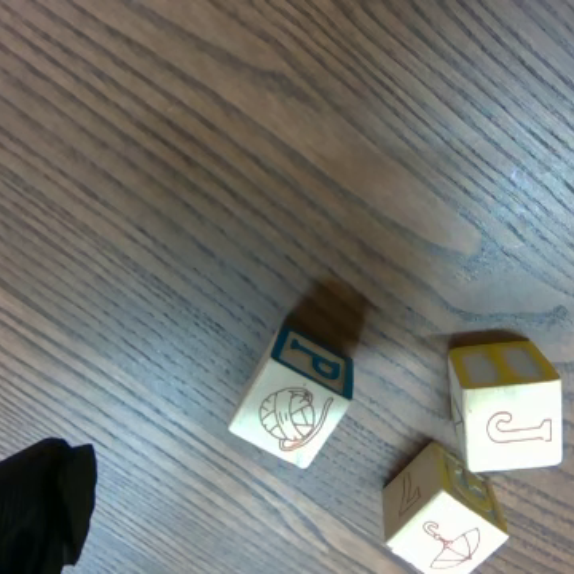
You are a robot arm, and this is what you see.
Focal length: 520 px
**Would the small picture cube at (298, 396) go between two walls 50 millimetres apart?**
yes

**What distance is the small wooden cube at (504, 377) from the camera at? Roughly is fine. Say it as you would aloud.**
one hundred sixty-one millimetres

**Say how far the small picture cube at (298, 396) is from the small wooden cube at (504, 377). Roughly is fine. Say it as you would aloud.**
sixty-four millimetres

